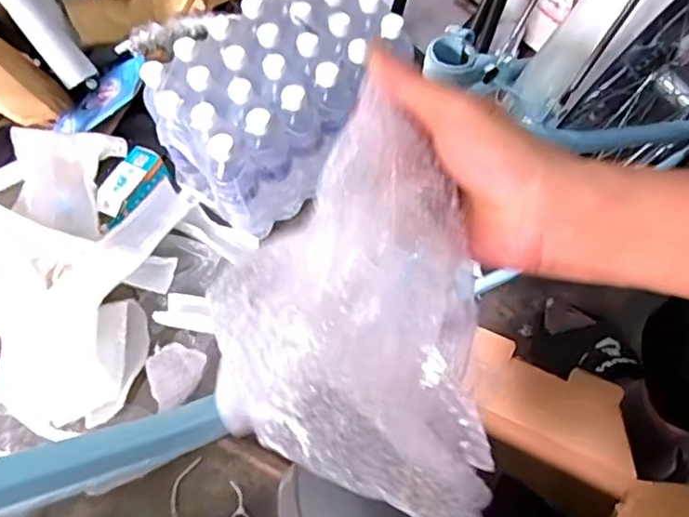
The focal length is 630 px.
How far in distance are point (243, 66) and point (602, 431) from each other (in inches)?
27.15

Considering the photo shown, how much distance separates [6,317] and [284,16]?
0.606 metres

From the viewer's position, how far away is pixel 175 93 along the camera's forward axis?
2.968 ft

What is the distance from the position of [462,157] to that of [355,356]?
0.119 meters

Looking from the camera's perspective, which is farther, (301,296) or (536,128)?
(536,128)

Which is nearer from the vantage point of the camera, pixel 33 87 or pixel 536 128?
pixel 536 128

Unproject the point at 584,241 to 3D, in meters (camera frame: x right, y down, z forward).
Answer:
(0.119, -0.009, 0.309)

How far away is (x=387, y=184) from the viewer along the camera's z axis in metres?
0.320

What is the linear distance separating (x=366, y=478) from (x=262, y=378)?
0.061 metres

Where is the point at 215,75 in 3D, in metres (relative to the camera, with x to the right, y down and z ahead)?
(-0.191, -0.271, 0.969)

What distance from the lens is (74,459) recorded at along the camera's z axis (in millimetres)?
534

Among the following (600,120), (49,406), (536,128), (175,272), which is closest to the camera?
(536,128)

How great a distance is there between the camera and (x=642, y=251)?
12.20 inches

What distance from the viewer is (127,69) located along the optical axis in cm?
116.9

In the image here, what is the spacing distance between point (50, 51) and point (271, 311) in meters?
0.985

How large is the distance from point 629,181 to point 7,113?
1.039 metres

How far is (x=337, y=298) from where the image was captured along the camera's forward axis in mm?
274

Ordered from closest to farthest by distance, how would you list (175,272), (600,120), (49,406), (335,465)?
(335,465)
(600,120)
(49,406)
(175,272)

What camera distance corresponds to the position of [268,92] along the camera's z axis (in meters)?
0.945

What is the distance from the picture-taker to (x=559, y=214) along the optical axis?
0.305 meters

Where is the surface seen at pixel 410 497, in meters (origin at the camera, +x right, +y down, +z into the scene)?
(0.030, 0.108, 0.281)

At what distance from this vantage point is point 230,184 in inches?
35.13

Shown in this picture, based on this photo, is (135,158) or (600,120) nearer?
(600,120)
